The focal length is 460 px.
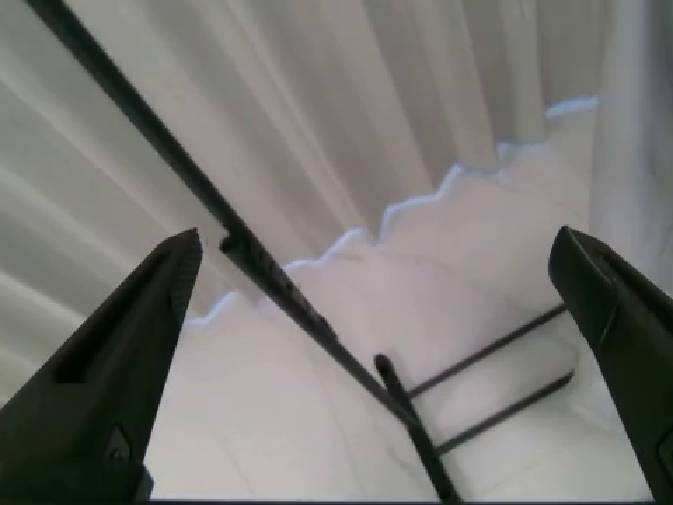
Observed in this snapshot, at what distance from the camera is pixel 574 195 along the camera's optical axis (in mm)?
1206

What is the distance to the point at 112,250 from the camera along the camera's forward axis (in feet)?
3.634

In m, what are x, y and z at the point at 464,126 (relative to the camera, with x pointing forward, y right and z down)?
(1.260, 0.356, -0.348)

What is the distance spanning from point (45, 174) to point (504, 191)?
1.146 m

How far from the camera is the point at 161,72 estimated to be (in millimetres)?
921

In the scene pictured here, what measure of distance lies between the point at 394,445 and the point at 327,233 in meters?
0.626

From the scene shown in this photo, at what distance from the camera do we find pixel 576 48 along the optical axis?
1.224 meters

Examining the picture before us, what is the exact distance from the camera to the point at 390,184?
1.345 meters

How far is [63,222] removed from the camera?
101.4 cm

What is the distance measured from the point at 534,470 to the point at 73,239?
112.0 cm

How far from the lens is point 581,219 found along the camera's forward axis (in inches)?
45.46

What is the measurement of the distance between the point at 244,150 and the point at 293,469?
77.3 centimetres

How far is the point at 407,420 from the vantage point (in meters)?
0.950

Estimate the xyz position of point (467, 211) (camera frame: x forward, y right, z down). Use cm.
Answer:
(131.3, 37.8, -11.9)

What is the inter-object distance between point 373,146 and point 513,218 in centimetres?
43.0

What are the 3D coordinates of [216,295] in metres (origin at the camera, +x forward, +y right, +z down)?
(1.372, -0.362, 0.130)

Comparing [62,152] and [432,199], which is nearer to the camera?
[62,152]

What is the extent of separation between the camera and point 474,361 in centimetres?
105.5

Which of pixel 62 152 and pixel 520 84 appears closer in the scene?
pixel 62 152

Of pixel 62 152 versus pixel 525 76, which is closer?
pixel 62 152

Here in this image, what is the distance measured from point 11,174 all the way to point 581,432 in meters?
1.259
